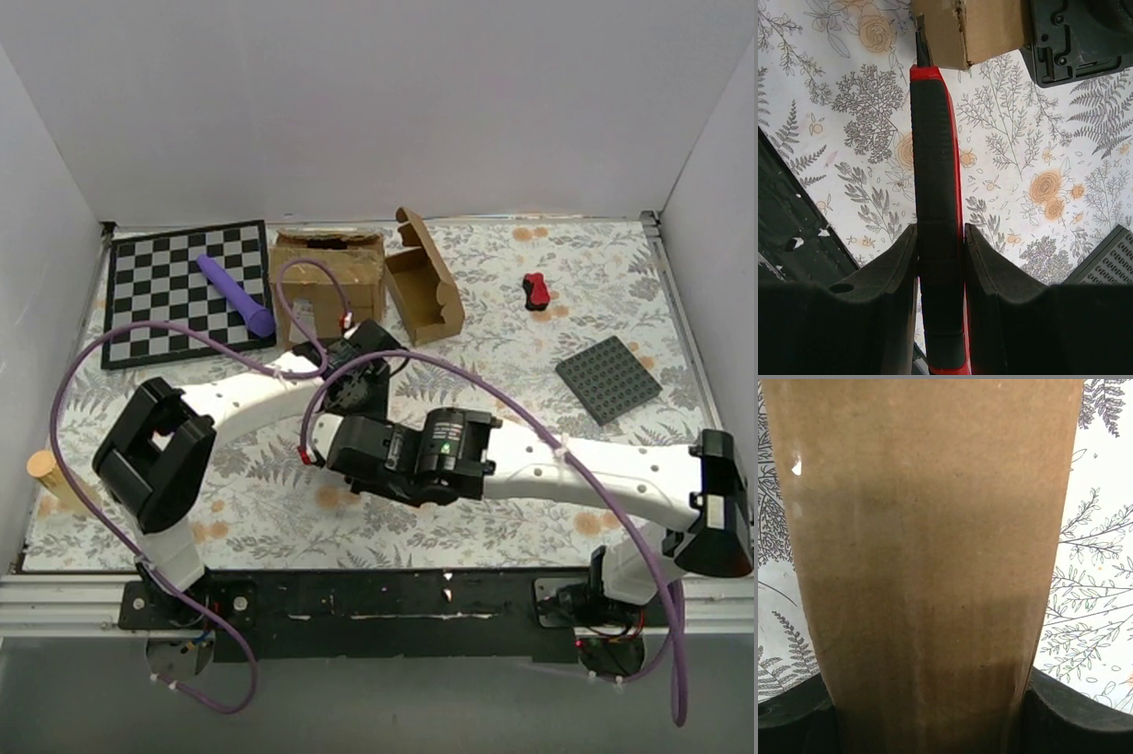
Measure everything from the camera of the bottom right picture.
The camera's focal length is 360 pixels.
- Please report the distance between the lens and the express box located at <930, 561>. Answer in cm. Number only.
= 8.0
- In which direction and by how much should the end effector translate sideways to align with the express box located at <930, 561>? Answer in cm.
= left 0.1
